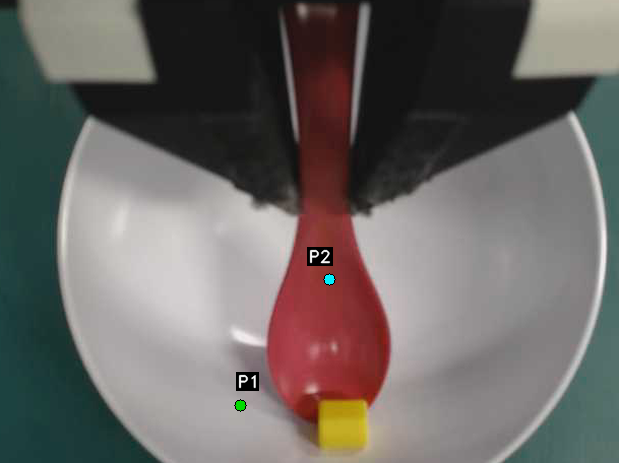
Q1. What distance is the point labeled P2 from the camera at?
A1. 0.160 meters

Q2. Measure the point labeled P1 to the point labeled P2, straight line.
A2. 0.075 meters

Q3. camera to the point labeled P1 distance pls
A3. 0.214 meters

